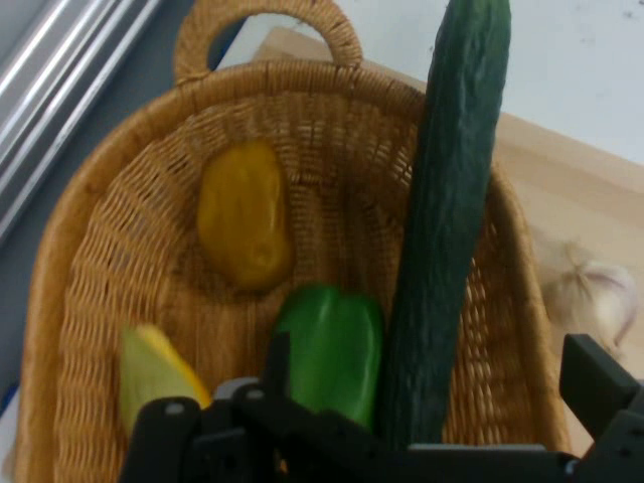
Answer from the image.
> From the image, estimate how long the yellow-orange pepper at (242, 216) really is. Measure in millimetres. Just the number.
88
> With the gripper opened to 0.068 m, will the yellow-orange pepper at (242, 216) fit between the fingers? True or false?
true
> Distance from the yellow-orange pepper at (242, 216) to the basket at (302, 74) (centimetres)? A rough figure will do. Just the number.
9
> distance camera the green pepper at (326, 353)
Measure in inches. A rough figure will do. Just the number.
12
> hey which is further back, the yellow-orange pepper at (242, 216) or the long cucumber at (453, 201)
yellow-orange pepper
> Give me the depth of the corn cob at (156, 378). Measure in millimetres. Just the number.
323
